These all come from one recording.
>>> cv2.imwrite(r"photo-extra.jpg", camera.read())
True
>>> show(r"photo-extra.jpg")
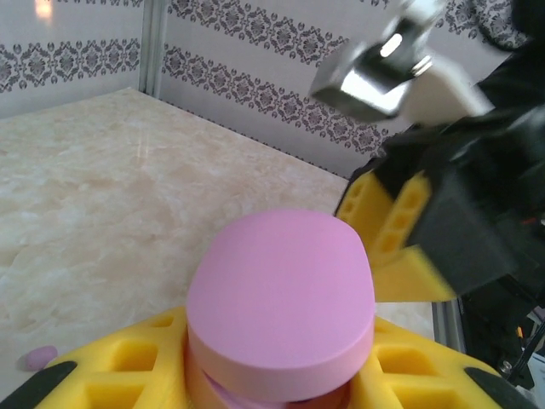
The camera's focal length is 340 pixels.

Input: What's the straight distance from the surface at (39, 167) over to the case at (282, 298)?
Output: 50.6 centimeters.
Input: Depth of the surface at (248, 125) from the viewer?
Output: 79.5 centimeters.
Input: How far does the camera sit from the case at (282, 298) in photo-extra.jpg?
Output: 6.5 centimeters.
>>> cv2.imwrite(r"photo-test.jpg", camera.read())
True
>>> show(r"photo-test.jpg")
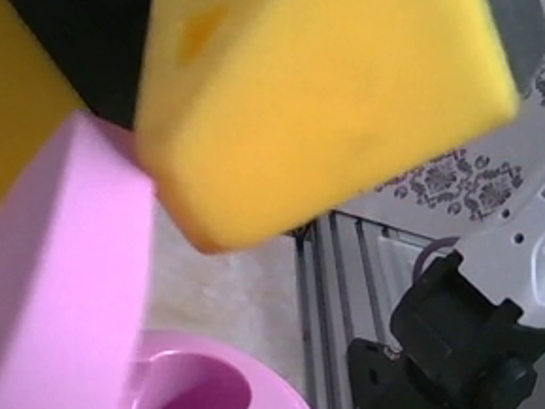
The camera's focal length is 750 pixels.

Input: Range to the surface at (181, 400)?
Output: 9.9 centimeters.
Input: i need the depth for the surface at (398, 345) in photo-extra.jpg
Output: 7.0 centimeters.
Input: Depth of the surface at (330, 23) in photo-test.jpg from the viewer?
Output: 7.0 centimeters.
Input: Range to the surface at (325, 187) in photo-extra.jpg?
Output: 64.2 centimeters.
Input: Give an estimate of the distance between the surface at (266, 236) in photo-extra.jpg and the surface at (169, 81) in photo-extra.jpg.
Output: 83.4 centimeters.
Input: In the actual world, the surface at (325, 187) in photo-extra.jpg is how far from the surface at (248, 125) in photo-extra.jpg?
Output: 26.8 centimeters.
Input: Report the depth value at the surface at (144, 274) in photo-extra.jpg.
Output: 36.2 centimeters.
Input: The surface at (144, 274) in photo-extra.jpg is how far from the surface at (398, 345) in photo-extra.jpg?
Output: 33.6 centimeters.
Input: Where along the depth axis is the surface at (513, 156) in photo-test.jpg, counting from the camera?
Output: 78.2 centimeters.
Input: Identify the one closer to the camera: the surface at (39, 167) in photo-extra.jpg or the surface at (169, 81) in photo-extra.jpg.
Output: The surface at (39, 167) in photo-extra.jpg.
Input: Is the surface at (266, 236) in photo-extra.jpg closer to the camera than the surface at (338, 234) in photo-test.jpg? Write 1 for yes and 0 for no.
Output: 1
